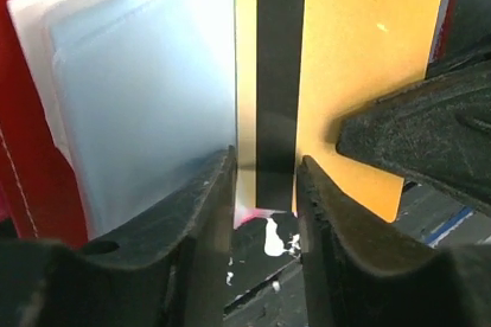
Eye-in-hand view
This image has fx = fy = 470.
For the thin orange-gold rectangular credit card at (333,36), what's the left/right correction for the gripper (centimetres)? right 2.0
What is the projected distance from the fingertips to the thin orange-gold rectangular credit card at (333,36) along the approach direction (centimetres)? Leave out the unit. 1.7
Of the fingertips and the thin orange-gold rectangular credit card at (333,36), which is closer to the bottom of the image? the fingertips
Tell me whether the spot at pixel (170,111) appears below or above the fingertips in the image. above
